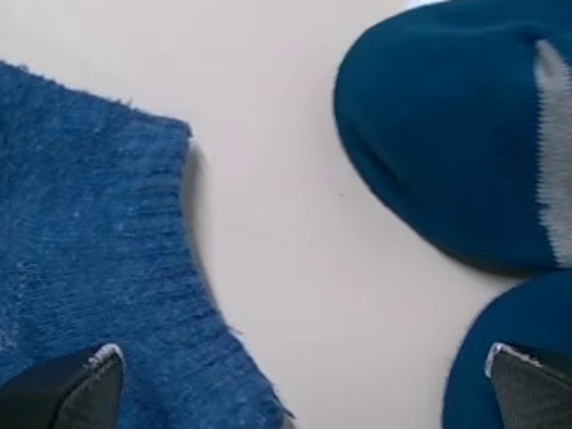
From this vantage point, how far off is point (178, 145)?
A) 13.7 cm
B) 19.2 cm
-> A
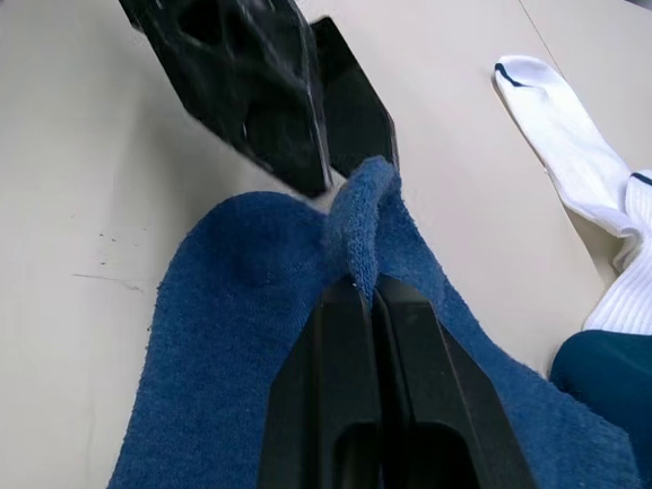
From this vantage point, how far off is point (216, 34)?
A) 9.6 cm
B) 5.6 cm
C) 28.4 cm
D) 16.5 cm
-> A
